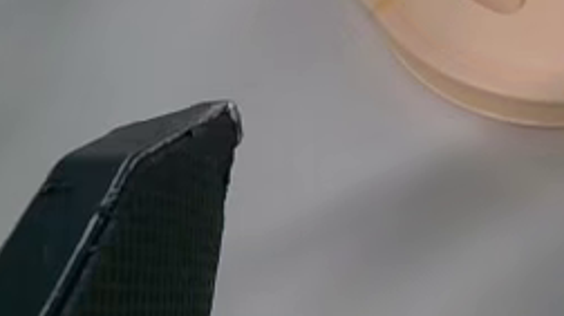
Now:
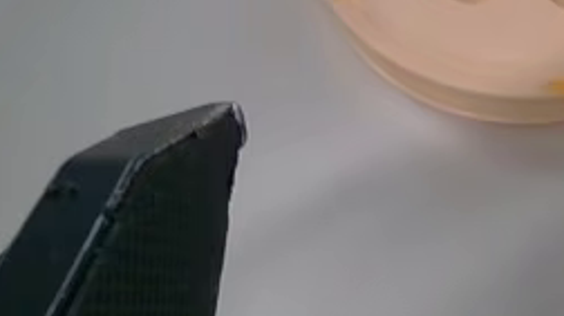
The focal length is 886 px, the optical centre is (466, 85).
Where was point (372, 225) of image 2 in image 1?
[412, 218]
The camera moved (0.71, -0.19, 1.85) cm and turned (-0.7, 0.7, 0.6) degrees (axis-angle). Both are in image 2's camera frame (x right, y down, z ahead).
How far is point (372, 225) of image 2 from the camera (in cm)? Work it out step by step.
Same point in image 1: (412, 218)
Lens distortion: small
Corrected for the turn = (412, 218) rotated by (0.7, -0.7, -0.6) degrees = (403, 208)
Parallax in x = 403 - 372 = 31 px
Pixels from centre = 403 - 466 = -63 px
Depth = (focal length * move right - pixels from centre * move ahead) / parallax = (886 * 0.71 - (-63) * 1.85) / 31 = (629.06 - (-116.55)) / 31 = 745.61 / 31 = 24.1 cm
